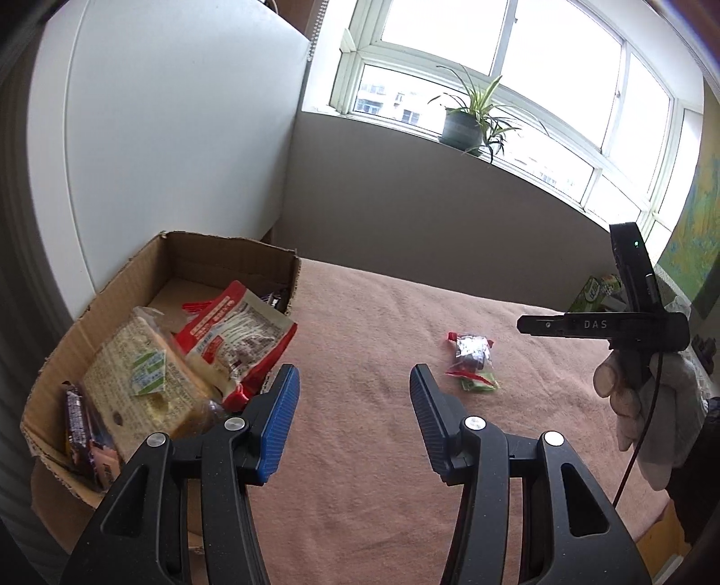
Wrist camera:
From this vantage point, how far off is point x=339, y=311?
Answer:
The depth is 0.311 meters.
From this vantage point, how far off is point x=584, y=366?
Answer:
The depth is 0.324 meters.
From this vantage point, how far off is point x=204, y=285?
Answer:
The depth is 0.284 meters.
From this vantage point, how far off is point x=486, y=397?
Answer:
The depth is 0.256 meters.
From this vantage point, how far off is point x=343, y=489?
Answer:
The depth is 0.167 meters.
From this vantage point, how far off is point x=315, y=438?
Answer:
The depth is 0.195 meters.
